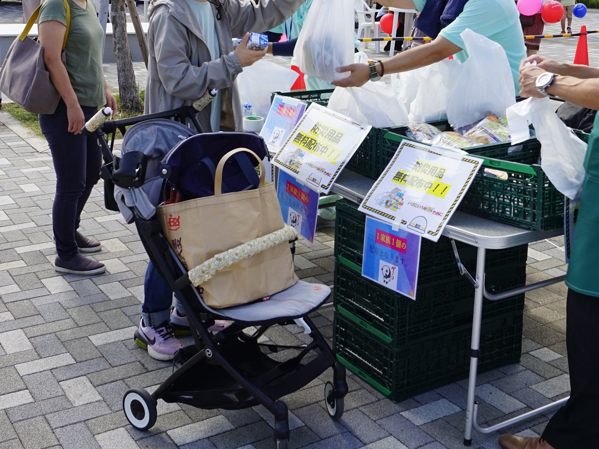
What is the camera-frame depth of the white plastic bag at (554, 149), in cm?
271.1
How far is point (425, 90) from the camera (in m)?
3.607
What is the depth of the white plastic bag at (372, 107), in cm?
355.7
